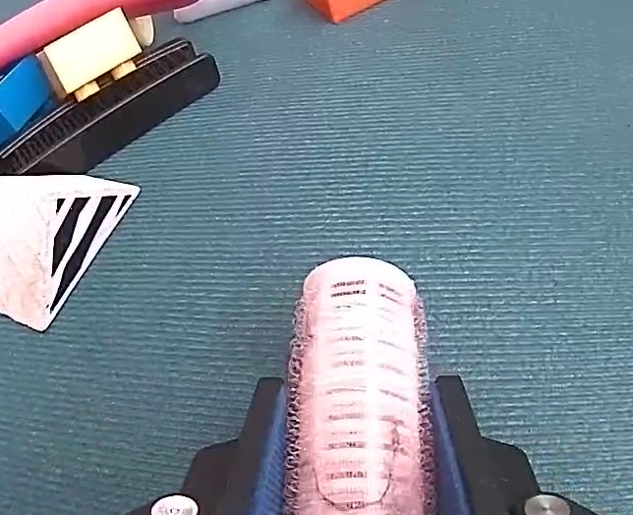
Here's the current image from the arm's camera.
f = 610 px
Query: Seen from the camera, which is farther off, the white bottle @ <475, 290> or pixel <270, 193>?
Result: This image doesn't seem to have a white bottle in it.
Query: Tell me how far into the scene pixel <366, 20> sits, measured from the camera.
Result: 23.5 centimetres.
Query: What depth does the camera see the pink roller @ <361, 431> at?
Result: 10.5 centimetres.
